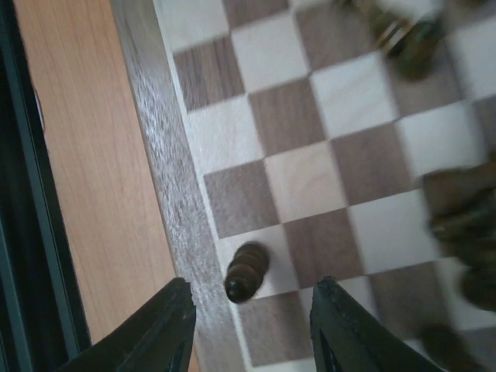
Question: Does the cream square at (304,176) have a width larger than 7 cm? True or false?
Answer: false

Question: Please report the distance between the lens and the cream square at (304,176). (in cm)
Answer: approx. 13.6 cm

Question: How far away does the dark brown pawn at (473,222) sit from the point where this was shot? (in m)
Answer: approx. 0.115 m

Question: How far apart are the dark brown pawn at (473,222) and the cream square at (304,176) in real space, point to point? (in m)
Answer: approx. 0.067 m

